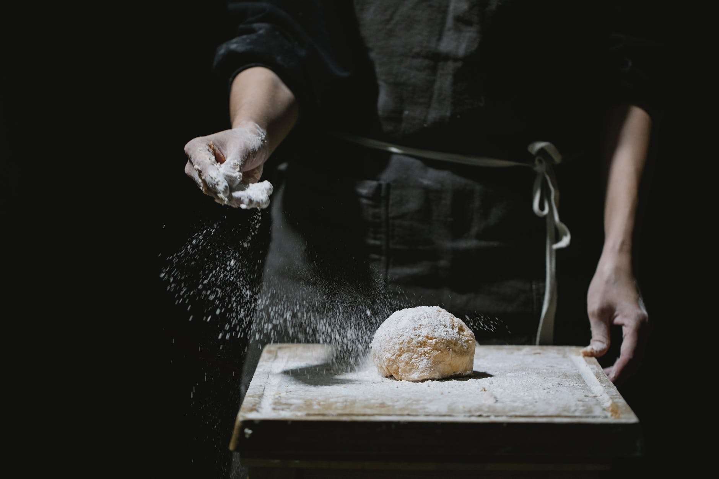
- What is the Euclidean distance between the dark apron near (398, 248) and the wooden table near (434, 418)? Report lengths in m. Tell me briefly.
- Close to 0.46 m.
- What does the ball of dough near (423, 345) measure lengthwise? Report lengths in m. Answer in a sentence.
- That's around 0.13 m.
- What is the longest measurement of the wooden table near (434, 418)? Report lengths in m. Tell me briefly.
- Approximately 0.44 m.
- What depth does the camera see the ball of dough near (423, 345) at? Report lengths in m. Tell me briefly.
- Looks like 1.22 m.
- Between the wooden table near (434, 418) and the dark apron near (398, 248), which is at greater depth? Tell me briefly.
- Probably the dark apron.
